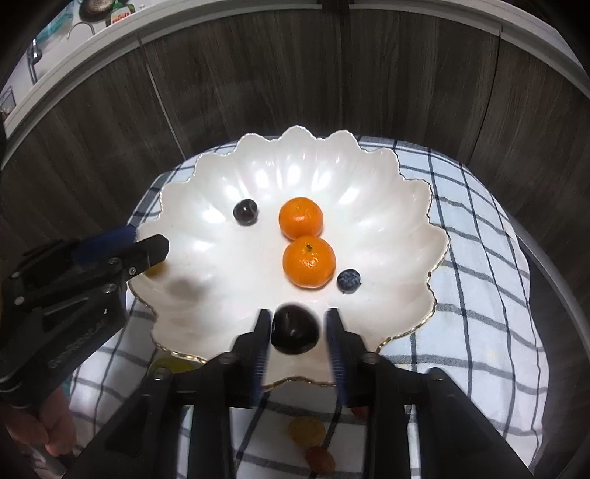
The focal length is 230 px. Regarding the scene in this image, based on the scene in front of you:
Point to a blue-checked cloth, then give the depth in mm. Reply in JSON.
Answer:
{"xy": [479, 258], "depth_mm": 201}

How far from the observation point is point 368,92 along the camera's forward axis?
428mm

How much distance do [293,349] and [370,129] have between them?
57.9 cm

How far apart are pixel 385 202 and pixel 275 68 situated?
40.8 centimetres

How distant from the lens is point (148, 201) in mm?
310

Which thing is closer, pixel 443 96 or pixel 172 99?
pixel 443 96

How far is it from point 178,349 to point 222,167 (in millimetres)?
217

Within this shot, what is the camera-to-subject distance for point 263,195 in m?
0.275

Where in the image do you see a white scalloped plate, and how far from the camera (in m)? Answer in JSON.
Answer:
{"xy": [387, 206], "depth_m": 0.222}

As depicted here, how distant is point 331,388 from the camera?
16.1cm

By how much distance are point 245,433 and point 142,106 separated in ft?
1.677

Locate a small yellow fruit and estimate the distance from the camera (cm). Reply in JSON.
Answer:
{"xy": [306, 431], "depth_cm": 12.6}

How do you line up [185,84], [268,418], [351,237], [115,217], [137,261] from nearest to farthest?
1. [137,261]
2. [268,418]
3. [351,237]
4. [185,84]
5. [115,217]

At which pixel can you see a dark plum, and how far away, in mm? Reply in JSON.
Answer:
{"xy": [295, 330], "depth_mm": 109}

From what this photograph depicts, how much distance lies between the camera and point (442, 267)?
20.5cm

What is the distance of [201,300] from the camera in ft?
0.657

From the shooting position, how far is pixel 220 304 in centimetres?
20.3

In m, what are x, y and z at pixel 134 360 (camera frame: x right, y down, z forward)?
(-0.176, 0.114, 0.178)

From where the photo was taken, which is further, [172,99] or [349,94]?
[349,94]

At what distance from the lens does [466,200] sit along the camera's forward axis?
248mm

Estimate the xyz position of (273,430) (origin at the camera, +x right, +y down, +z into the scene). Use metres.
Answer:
(-0.019, 0.143, 0.143)
